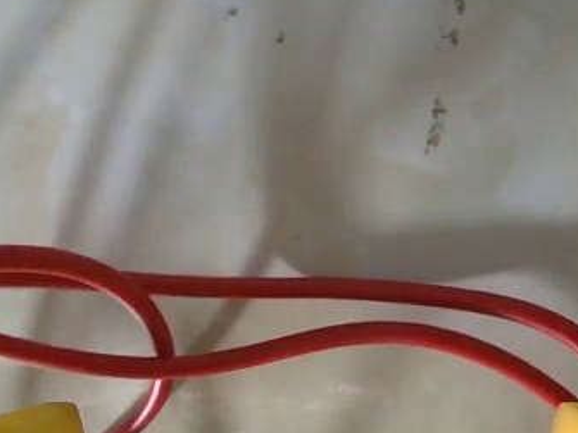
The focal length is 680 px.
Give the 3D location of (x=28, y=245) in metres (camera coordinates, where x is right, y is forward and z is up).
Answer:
(-0.043, 0.114, -0.005)

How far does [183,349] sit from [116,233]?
22 millimetres

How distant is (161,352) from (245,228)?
2.4cm

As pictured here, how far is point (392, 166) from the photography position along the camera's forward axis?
0.316 ft

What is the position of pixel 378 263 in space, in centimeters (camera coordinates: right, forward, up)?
(1.3, 10.0, -0.7)

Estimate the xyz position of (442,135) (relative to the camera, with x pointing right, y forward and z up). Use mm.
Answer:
(21, 93, 11)

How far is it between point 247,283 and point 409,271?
0.082ft

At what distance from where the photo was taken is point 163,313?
112mm

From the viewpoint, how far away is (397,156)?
0.10 metres

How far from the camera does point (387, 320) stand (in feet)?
0.34

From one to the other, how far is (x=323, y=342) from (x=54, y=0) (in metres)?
0.07

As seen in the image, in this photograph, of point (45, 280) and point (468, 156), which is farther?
point (45, 280)

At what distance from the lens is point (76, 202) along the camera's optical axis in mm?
112

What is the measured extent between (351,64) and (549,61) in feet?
0.09

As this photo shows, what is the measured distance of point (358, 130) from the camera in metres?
0.10

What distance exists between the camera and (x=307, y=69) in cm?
9.6

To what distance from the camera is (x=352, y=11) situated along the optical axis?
0.09 m

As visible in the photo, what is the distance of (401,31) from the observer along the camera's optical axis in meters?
0.09

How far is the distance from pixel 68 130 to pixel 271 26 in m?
0.04
